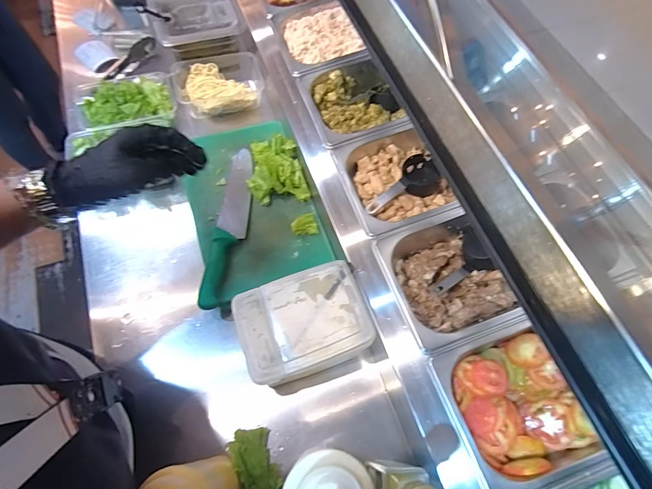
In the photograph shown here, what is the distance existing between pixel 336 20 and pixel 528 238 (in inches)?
26.33

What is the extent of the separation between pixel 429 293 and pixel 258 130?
439 millimetres

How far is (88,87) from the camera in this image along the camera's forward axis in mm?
767

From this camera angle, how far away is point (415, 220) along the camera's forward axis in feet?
1.775

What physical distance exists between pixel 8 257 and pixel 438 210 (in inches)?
67.41

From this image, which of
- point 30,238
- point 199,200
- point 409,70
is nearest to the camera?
point 409,70

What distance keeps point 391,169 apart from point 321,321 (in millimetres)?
289

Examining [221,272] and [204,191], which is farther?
[204,191]

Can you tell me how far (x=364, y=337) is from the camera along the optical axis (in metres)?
0.461

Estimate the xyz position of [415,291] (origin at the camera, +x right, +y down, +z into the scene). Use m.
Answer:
(0.134, 0.071, 0.553)

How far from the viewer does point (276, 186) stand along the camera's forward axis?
64.2cm

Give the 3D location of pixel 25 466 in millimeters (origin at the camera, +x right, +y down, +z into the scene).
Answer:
(-168, 125, 211)

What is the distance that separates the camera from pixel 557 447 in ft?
1.410

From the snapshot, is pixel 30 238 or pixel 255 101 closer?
pixel 255 101

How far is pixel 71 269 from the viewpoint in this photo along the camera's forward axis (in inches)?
58.06

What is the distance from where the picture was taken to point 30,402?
244 mm

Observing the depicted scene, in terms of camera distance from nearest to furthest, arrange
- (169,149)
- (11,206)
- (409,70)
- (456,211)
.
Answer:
(409,70) → (11,206) → (169,149) → (456,211)

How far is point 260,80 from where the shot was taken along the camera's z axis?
0.834 m

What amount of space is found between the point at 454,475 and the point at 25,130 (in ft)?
5.125

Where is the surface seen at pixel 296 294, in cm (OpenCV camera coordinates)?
(-3.7, 6.7, 49.3)

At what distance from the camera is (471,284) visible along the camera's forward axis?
1.843 feet

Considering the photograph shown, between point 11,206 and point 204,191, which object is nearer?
point 11,206

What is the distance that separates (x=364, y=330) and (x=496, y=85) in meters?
1.743
